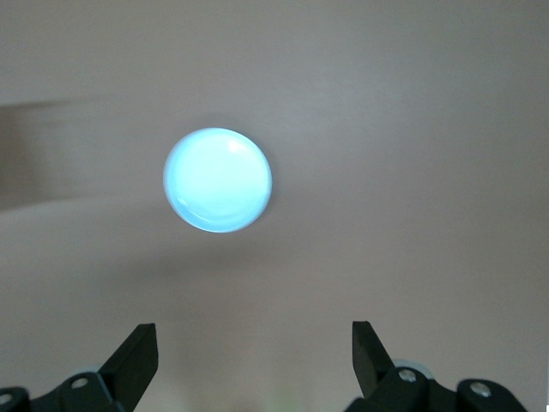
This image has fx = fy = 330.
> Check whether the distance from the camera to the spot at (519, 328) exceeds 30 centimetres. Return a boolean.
true
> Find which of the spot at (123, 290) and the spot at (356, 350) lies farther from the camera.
The spot at (123, 290) is deeper.
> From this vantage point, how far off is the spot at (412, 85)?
Roughly 58.3 centimetres from the viewpoint.
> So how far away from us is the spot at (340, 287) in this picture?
It's about 64.3 centimetres away.
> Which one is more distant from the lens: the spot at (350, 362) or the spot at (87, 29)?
The spot at (350, 362) is further.
